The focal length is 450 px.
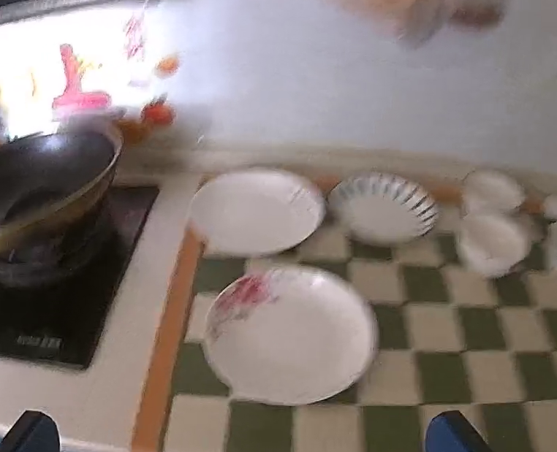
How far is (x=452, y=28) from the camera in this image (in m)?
0.635

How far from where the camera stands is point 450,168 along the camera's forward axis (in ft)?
2.640

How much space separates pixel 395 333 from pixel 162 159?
0.519m

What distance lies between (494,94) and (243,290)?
548 mm

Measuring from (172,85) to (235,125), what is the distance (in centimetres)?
13.2

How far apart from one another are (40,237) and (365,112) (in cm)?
54.9

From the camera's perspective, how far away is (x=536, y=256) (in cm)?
66.7

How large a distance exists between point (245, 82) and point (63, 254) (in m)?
0.397

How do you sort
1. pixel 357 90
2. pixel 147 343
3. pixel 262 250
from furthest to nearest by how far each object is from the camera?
pixel 357 90 > pixel 262 250 > pixel 147 343

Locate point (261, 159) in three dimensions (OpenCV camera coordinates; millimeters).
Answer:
(-30, -121, 808)

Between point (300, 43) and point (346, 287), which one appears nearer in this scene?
point (346, 287)

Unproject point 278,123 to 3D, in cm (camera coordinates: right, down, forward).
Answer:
(0.2, -18.0, 77.2)

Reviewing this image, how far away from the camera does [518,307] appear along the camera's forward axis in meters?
0.581

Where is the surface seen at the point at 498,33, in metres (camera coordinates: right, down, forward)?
(0.361, -0.324, 0.629)

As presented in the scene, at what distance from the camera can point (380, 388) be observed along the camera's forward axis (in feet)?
1.579

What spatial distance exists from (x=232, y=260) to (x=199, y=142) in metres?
0.274

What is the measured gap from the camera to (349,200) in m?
0.750

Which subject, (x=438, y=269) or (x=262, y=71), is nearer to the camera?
(x=438, y=269)

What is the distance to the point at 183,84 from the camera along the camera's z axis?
72.6cm

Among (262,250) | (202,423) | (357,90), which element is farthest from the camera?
(357,90)

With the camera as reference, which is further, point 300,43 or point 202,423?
point 300,43

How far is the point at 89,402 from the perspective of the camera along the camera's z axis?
1.471 ft

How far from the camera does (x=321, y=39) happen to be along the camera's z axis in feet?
2.194
